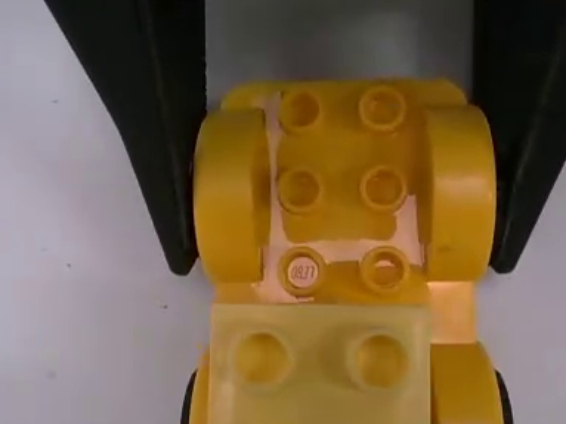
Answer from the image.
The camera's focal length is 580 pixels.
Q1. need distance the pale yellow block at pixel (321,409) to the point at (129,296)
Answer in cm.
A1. 7.1 cm

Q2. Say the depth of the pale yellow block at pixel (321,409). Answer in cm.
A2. 8.2 cm

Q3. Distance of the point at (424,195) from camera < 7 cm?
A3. no

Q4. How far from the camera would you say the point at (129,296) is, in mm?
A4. 138 mm

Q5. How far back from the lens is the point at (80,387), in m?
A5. 0.135 m

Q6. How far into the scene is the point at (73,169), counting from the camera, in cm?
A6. 14.5 cm

